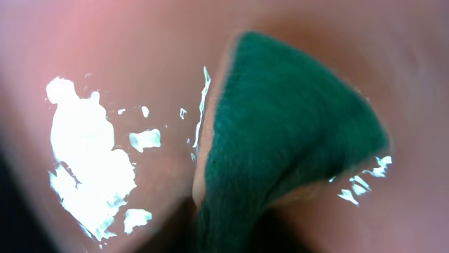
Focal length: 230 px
In the eye-in-hand camera, the up/down gap between the gripper's aim and the green sponge near [298, 129] is 0.033 m up.
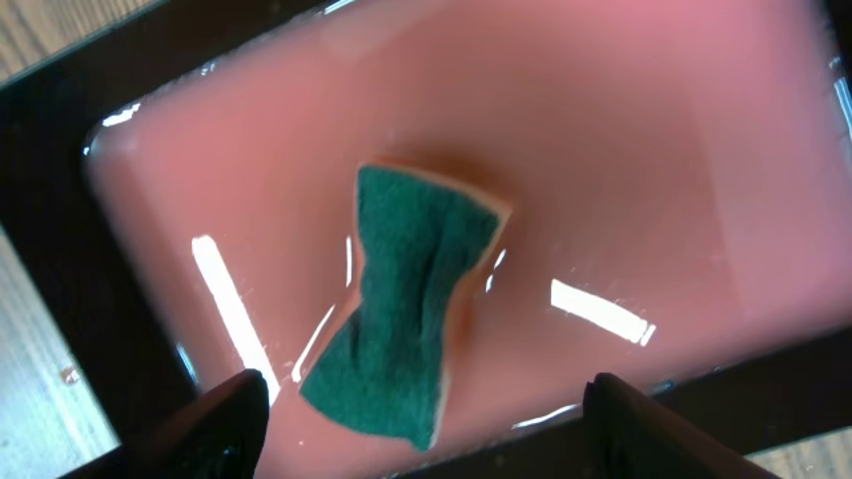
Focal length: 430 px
In the eye-in-hand camera, the up/down gap between the gripper's aim and the green sponge near [427, 230] is 0.017 m up.
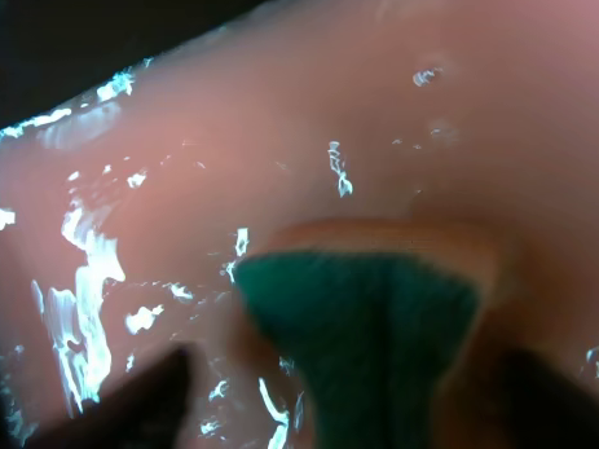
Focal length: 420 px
In the eye-in-hand camera, the up/down gap between the gripper's aim and the green sponge near [364, 313] is 0.018 m up.
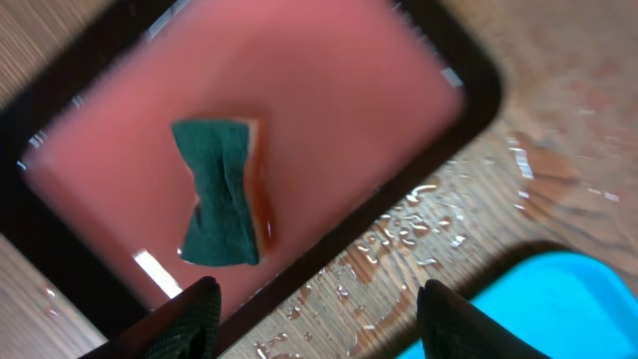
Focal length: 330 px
In the eye-in-hand camera, the up/down gap between the gripper's aim and the green sponge near [211, 139] is 0.012 m up.
